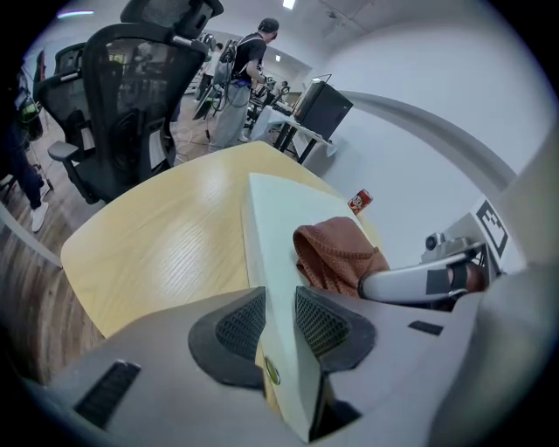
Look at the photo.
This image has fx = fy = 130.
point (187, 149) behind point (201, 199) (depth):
111.5 centimetres.
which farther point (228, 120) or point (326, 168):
Point (326, 168).
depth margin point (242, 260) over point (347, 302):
8.4 centimetres.
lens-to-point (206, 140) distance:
158.7 centimetres.
